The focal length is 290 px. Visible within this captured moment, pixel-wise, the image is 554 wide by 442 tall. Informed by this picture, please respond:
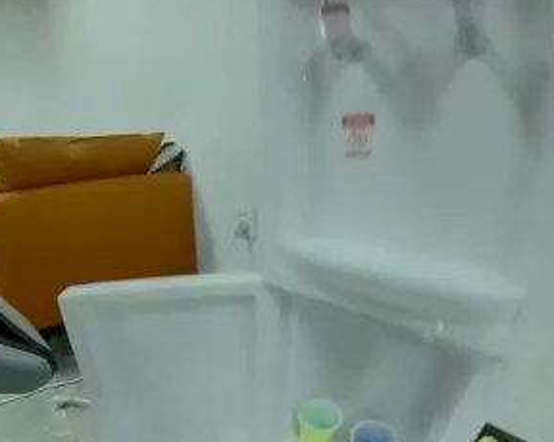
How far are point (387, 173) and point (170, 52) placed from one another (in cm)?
98.8

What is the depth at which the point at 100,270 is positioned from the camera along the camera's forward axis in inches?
29.29

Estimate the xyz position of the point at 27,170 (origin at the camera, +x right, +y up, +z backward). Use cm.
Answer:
(-63.4, 18.3, -62.2)

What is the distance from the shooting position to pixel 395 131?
28.9 centimetres

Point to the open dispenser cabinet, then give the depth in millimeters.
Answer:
(426,385), 442 millimeters

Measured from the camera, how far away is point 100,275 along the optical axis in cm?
74.3

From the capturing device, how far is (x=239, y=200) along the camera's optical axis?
827 mm

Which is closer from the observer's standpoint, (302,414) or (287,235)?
(287,235)

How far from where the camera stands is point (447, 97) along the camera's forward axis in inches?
10.09

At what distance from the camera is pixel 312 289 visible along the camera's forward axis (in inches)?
12.47

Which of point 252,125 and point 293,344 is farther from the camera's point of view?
point 252,125

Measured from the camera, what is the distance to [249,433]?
44.6cm

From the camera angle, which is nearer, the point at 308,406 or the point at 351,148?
the point at 351,148

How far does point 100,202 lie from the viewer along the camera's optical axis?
74.5 cm

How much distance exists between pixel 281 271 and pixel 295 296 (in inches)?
2.84

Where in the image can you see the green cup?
(322, 427)

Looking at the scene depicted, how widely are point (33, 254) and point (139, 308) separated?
20.59 inches

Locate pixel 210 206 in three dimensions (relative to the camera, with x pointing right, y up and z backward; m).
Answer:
(-0.203, 0.049, -0.908)

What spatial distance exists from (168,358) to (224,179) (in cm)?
57.2
